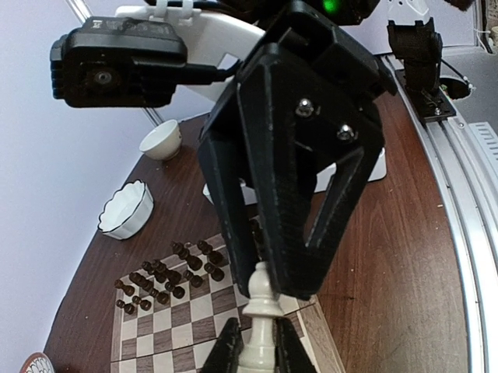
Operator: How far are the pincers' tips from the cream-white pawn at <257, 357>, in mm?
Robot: 28 mm
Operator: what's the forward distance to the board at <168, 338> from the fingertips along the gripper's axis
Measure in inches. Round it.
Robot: 4 in
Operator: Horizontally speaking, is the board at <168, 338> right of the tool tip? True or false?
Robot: false
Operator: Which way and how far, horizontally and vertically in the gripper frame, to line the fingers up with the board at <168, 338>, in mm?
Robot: 107 mm left; 182 mm down
